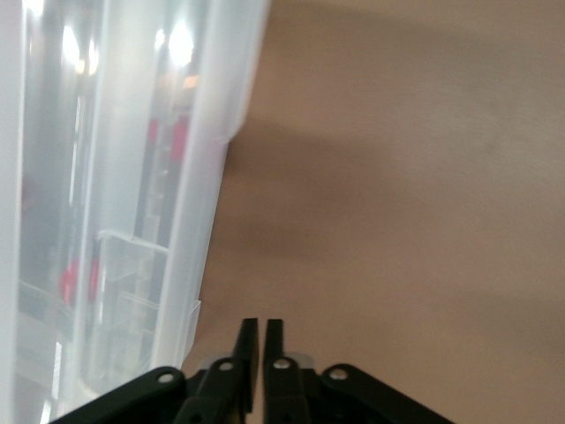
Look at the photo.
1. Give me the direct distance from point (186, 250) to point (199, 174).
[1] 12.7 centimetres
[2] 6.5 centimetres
2
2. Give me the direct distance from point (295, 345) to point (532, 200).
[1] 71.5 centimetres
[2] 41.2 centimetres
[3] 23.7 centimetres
3
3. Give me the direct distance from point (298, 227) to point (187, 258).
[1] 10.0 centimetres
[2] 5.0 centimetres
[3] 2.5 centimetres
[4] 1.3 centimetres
1
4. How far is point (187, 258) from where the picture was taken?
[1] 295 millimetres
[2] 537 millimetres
1
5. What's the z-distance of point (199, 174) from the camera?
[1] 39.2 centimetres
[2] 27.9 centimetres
2
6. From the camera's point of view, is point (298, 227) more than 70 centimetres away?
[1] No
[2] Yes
1
